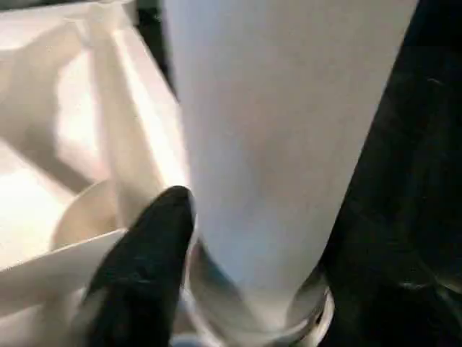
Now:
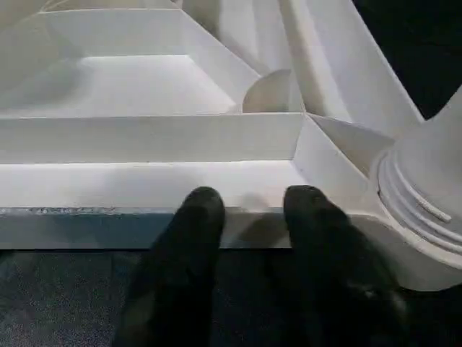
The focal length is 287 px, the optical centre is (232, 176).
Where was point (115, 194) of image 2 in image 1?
out of view
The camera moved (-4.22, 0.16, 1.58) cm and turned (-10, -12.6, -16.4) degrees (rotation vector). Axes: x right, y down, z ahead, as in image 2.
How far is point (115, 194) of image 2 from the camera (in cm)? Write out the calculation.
In image 1: out of view, so can't triangulate
Estimated depth ≈ 17.2 cm
